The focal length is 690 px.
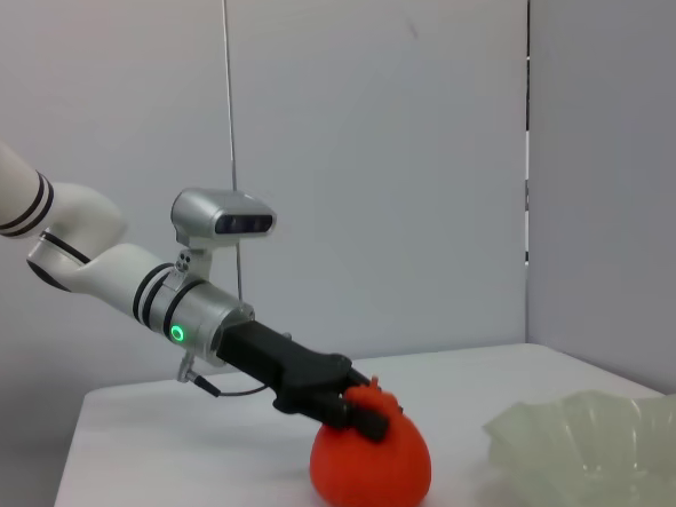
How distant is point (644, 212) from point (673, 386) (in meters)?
0.19

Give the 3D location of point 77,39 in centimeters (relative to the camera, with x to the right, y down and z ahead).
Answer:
(-29.3, -24.0, 78.9)

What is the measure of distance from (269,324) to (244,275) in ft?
0.24

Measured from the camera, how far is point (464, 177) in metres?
0.94

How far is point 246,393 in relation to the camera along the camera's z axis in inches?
30.60

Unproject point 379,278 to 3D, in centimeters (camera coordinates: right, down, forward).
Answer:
(5.5, 3.4, 92.3)

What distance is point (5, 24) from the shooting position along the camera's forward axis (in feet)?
2.51

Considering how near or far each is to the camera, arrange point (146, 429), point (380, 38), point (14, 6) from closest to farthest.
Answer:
1. point (146, 429)
2. point (14, 6)
3. point (380, 38)

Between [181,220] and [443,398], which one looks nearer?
[181,220]

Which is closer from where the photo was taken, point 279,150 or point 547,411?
point 547,411

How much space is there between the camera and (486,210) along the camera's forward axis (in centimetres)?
95.8

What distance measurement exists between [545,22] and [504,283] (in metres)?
0.35

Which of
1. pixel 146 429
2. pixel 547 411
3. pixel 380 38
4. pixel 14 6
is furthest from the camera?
pixel 380 38

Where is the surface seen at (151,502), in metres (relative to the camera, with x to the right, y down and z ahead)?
(-0.140, 0.187, 0.520)

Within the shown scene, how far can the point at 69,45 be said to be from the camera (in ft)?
2.58

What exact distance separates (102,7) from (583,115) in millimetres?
580

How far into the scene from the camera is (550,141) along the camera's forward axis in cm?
92.0

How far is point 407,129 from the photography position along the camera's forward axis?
0.91 m

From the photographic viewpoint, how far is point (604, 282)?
838 millimetres

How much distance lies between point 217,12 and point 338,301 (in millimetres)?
385

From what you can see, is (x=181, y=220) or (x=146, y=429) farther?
(x=146, y=429)

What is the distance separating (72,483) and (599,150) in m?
0.67

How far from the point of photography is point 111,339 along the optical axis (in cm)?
83.1
